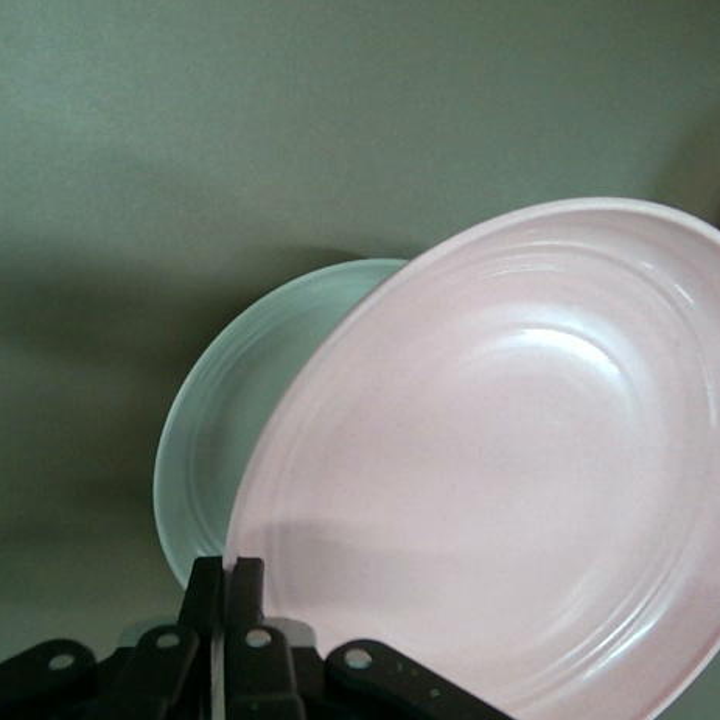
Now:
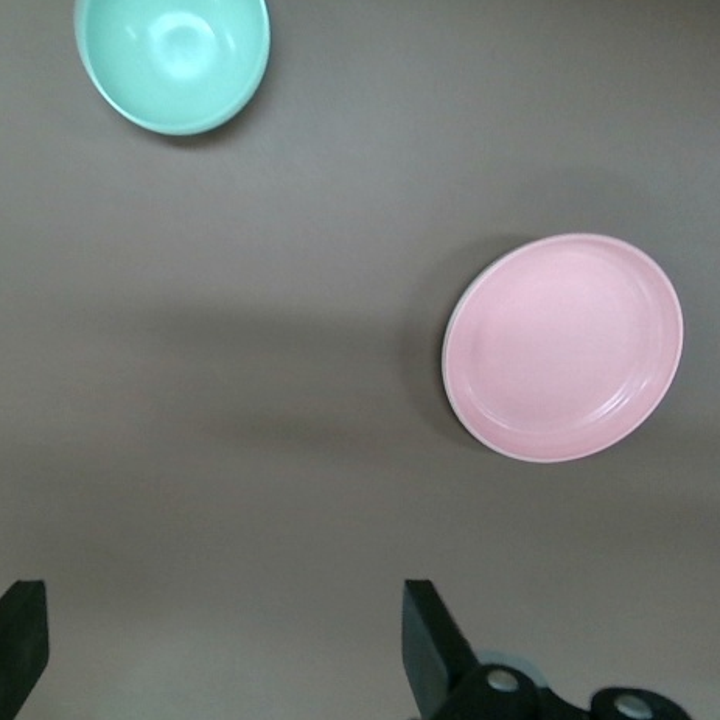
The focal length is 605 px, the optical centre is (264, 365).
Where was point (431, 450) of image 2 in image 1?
[125, 624]
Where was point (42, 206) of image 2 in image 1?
out of view
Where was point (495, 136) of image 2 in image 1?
[288, 50]
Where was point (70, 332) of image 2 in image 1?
out of view
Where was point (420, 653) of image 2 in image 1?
on the gripper
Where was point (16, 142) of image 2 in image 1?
out of view
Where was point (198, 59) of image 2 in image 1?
out of view
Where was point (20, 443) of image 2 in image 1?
out of view
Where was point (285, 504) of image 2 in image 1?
out of view
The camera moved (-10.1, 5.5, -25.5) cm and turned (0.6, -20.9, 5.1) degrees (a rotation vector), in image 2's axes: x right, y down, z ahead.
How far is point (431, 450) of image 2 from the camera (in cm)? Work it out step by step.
In image 1: (125, 624)
Lens distortion: small
With the camera's turn undone = (125, 624) rotated by (-0.6, 20.9, -5.1) degrees = (372, 631)
Disparity in y = 631 − 450 = 181 px
Pixels from centre = 631 − 365 = 266 px
Depth = (focal length × move down − pixels from centre × move ahead) ÷ disparity = (605 × 5.5 − 266 × (-25.5)) ÷ 181 = (3327.5 − (-6783)) ÷ 181 = 10110.5 ÷ 181 = 55.9 cm
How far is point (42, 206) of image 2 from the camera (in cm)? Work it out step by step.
In image 1: out of view, so can't triangulate
Depth by eye ≈ 50.5 cm
